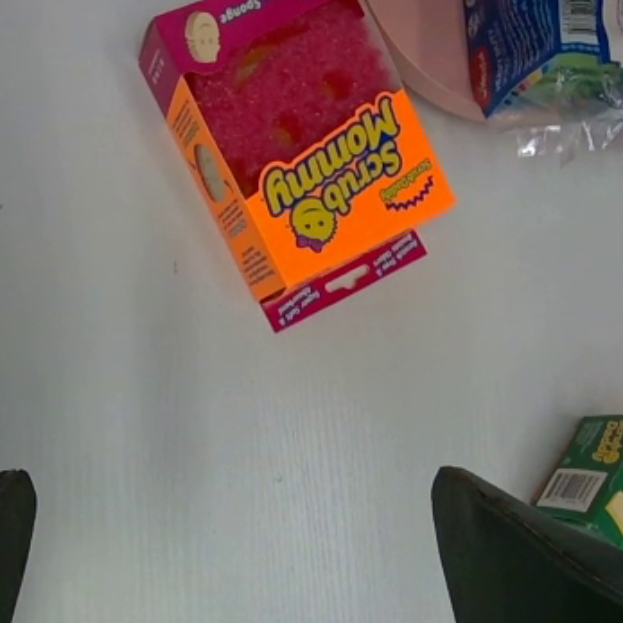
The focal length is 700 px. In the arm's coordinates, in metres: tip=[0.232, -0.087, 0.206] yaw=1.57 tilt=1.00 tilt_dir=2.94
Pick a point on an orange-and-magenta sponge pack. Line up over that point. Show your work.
Orange-and-magenta sponge pack: pixel (279, 92)
Going straight down, the gripper lands at: (115, 475)
Gap right in the picture ≈ 0.066 m
Gap up in the picture ≈ 0.175 m
Picture right, in the arm's axes = (cos(yaw), sin(yaw)) = (cos(1.57), sin(1.57)) = (0.001, 1.000)
Picture up, in the arm's axes = (-sin(yaw), cos(yaw)) = (-1.000, 0.001)
Move = gap right × picture right + gap up × picture up = 0.066 × (0.001, 1.000) + 0.175 × (-1.000, 0.001) = (-0.175, 0.066) m
New position = tip + move = (0.232, -0.087) + (-0.175, 0.066) = (0.057, -0.021) m
Distance to move = √((-0.175)² + 0.066²) = 0.187 m
Lined up already (within 0.02 m)? 0.187 ≥ 0.02, so no
